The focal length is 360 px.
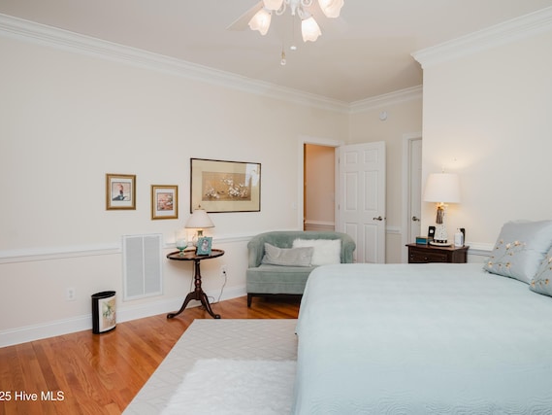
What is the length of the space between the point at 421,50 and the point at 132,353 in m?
3.95

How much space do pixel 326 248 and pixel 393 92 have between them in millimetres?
2474

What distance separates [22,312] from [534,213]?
461cm

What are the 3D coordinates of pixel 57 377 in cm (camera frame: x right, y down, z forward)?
(-154, 120, 261)

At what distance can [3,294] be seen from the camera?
127 inches

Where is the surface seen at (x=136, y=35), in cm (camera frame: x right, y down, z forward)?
(-131, -162, 346)

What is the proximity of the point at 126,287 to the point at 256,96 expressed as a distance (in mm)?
2825

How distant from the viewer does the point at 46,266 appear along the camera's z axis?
11.1 feet

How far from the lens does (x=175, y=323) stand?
12.3 ft

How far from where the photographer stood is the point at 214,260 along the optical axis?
4.49m

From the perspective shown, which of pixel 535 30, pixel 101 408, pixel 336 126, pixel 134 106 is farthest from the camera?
pixel 336 126

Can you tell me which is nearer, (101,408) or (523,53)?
(101,408)

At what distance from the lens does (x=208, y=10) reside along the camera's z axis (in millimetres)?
2970

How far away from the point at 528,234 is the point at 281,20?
247 cm

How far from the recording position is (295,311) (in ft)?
13.3

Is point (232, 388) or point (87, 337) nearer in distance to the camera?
point (232, 388)

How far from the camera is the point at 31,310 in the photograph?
3.33 m

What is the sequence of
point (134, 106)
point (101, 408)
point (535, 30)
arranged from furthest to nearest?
1. point (134, 106)
2. point (535, 30)
3. point (101, 408)

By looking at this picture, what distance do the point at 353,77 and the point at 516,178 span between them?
2227 mm

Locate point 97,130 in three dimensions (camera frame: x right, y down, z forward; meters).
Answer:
(-1.76, -0.76, 3.63)

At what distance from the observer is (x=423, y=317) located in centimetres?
155

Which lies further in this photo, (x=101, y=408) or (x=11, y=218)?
(x=11, y=218)

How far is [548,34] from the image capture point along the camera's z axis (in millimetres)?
3030
